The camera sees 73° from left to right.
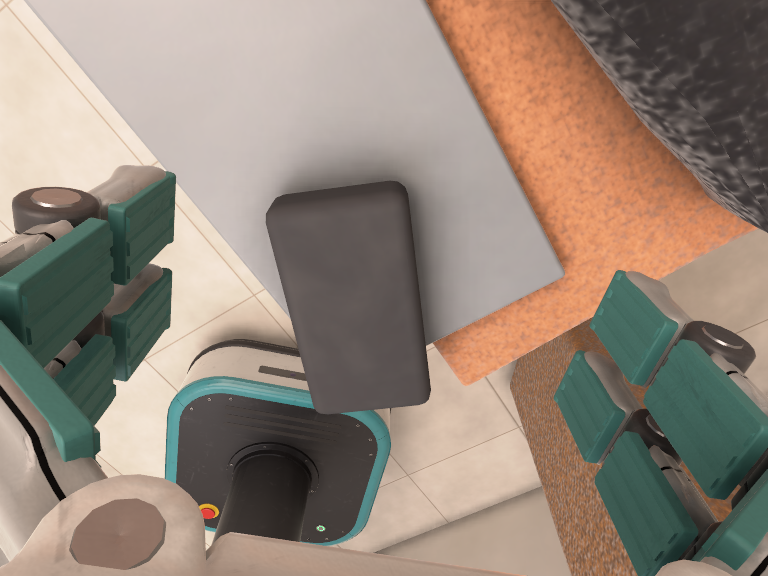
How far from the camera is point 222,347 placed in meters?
1.11

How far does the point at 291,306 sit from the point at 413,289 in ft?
0.21

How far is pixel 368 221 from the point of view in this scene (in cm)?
24.1

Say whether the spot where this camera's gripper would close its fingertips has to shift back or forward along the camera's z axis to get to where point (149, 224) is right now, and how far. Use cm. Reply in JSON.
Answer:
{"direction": "back", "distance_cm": 2.8}

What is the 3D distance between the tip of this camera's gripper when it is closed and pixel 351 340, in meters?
0.13

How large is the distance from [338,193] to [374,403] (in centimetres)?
12.1

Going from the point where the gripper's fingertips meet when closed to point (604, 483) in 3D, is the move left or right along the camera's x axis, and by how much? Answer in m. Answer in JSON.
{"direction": "right", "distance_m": 0.055}

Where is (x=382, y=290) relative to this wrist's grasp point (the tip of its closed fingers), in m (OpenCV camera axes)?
(-0.001, -0.001, 0.110)

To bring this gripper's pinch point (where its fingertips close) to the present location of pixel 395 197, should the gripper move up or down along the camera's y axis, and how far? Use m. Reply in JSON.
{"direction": "up", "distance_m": 0.045}

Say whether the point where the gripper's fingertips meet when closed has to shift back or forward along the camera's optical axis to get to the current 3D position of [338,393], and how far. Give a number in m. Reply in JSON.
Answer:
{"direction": "forward", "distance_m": 0.141}

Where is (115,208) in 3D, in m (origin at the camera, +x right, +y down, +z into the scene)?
(-0.056, -0.017, 0.107)

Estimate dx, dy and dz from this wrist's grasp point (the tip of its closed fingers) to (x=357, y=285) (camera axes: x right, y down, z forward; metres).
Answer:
(-0.014, -0.004, 0.108)

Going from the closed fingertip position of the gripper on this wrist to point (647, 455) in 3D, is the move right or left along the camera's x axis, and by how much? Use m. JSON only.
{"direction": "right", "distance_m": 0.061}

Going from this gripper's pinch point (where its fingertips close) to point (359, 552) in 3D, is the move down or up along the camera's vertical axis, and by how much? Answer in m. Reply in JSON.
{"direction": "down", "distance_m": 0.026}

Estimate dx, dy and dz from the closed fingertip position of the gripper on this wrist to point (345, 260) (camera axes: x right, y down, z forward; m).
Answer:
(-0.019, -0.016, 0.102)

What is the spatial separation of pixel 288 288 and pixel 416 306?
6.6cm

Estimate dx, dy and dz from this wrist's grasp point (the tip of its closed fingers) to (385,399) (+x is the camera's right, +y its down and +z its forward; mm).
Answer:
(0, 61, 143)

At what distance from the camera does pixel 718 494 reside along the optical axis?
9.8 centimetres

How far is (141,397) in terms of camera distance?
1272 mm

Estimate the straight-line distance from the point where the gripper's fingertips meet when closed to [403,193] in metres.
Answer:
0.11
